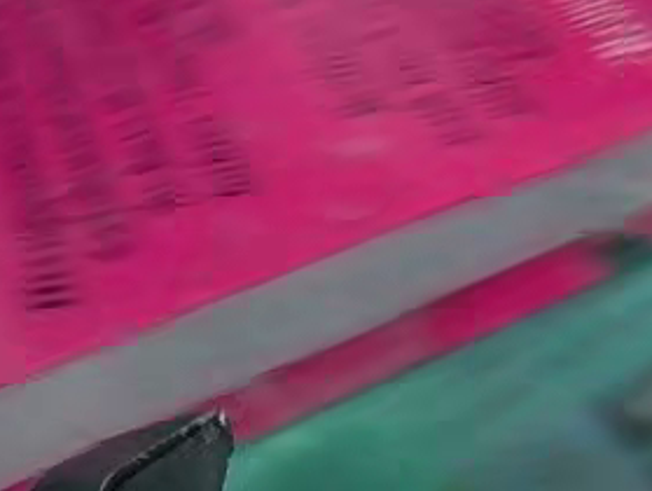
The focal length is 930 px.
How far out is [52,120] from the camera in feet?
0.465

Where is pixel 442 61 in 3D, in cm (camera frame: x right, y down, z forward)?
(1.8, -2.7, 14.1)

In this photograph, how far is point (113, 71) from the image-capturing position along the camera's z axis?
148 millimetres

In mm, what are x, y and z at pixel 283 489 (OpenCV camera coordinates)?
(-6, 34, 127)

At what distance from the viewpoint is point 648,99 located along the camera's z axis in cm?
13.2

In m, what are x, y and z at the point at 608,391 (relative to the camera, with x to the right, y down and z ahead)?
(0.041, 0.021, 0.130)

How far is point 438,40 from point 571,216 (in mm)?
34

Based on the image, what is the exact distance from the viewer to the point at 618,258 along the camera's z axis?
142 millimetres

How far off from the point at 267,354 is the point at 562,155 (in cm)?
4.9

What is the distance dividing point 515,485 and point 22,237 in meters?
0.073

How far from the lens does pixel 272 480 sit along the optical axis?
0.421 feet

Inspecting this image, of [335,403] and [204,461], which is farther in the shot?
[335,403]

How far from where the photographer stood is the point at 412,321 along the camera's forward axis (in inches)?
5.43

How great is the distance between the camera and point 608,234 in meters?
0.142

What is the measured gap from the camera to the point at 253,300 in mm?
120

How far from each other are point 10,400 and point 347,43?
0.072m

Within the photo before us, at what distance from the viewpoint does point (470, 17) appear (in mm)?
147

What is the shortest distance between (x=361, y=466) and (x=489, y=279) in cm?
3.4

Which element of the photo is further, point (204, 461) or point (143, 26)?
point (143, 26)

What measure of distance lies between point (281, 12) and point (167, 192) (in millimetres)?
41
